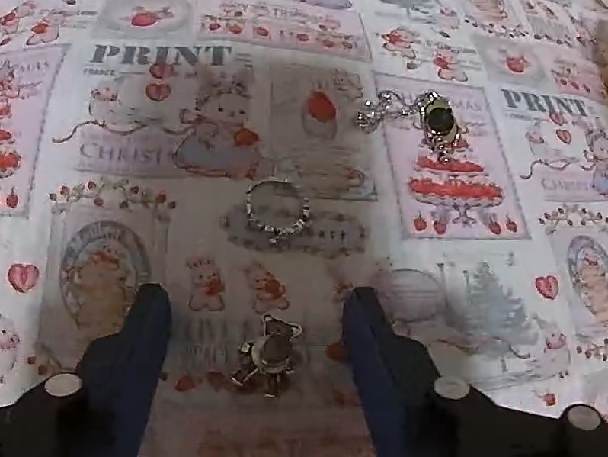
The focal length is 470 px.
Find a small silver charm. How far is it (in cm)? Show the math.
Location: (269, 357)
Edges: (240, 347), (296, 363)
Size in the image = sqrt((296 - 240)**2 + (363 - 347)**2) = 58 px
True size ~ 1.6 cm
Depth = focal length * true size / size in the image = 470 * 1.6 / 58 = 13.0 cm
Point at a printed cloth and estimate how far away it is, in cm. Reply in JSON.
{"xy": [36, 109], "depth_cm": 15.8}
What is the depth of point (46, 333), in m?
0.120
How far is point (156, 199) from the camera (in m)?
0.144
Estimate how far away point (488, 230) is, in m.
0.151
